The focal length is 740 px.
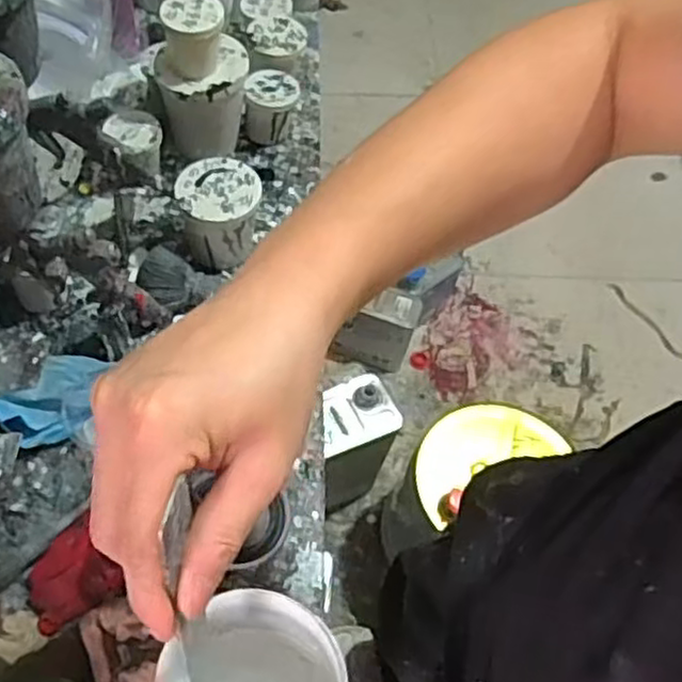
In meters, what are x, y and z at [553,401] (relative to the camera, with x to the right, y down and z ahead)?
(0.400, 0.117, 1.533)

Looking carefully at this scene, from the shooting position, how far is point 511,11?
2.000 meters

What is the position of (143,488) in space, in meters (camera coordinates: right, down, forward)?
(-0.069, 0.050, 0.246)

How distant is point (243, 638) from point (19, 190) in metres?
0.359

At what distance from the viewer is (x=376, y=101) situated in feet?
6.016

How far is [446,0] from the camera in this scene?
77.98 inches

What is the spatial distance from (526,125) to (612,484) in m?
0.196

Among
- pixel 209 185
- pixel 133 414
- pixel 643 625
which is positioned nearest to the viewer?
pixel 133 414

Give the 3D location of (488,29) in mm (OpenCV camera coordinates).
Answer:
(364, -812, 1986)

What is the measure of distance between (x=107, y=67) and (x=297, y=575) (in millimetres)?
634

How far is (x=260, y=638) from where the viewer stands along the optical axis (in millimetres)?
418

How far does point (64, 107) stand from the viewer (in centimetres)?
66.3

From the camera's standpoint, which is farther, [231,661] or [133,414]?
[231,661]

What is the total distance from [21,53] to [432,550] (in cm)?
55.4

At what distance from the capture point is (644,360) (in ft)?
5.190

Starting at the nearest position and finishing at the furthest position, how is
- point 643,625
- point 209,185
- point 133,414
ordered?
point 133,414, point 643,625, point 209,185

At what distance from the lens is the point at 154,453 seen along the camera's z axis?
24.7cm

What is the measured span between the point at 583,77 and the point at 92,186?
25.95 inches

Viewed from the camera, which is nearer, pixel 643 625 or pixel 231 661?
pixel 643 625

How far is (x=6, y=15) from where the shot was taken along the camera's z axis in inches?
21.06

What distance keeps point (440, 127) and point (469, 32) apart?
176.5cm

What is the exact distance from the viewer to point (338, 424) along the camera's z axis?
114.6cm

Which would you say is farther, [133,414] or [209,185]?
[209,185]
